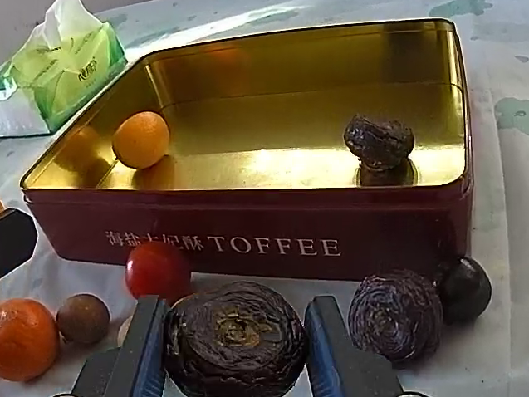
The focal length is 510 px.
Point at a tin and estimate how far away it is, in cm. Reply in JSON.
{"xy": [240, 235], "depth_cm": 22.6}
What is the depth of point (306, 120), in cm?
34.3
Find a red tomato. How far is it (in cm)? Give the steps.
Location: (159, 270)
Edges: (124, 277), (190, 268)
Size in pixels = √((190 - 124)² + (277 - 268)²) = 67 px
Real size ≈ 3.1 cm
Distance = focal length × real size / size in pixels = 510 × 3.1 / 67 = 23.6 cm
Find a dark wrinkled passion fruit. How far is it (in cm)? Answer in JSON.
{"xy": [236, 347], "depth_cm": 10.7}
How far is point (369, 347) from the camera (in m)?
0.177
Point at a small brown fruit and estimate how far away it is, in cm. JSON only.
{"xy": [82, 318], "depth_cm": 22.3}
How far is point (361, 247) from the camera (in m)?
0.207
